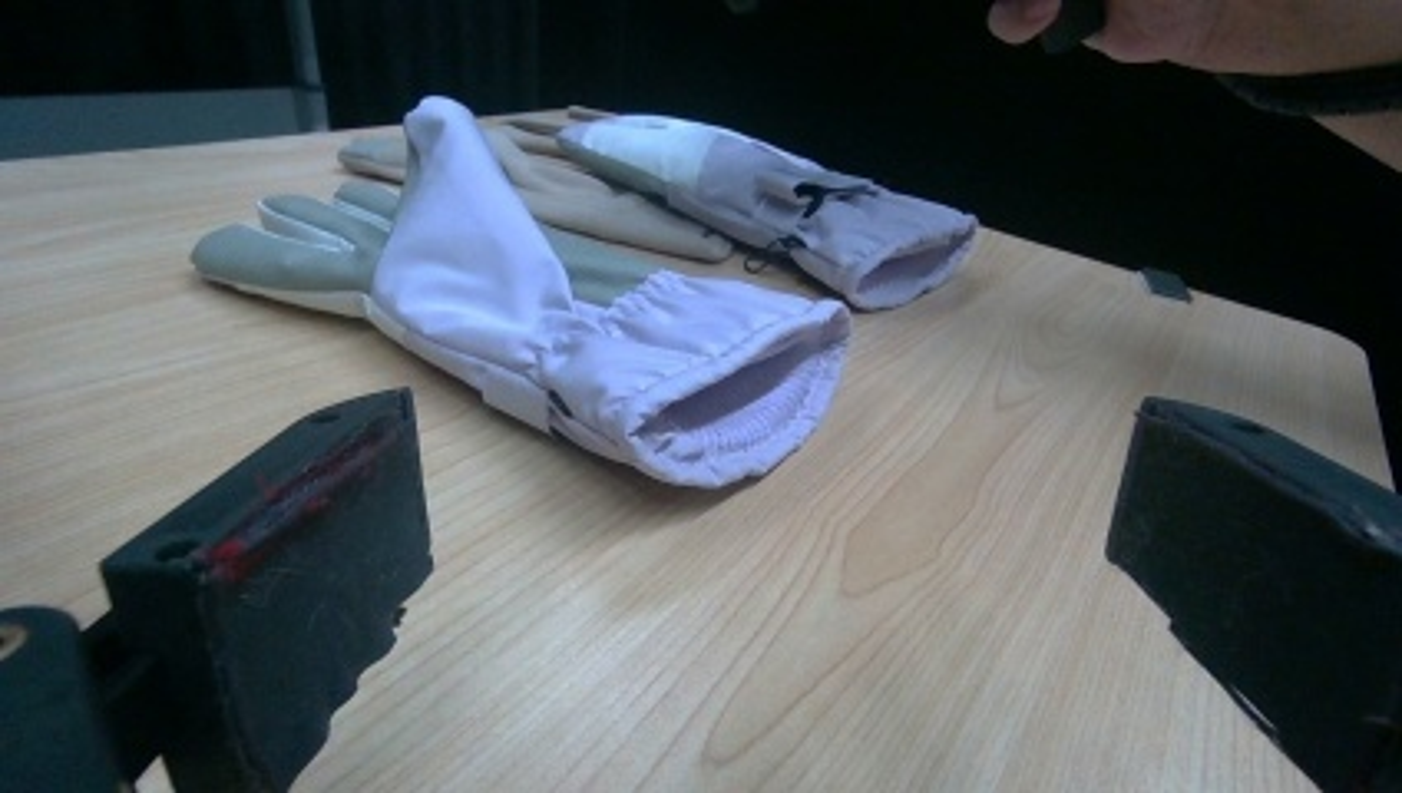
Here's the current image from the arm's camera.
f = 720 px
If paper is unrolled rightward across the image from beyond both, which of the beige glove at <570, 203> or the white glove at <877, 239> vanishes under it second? the white glove
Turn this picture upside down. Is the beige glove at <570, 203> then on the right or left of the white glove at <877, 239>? right
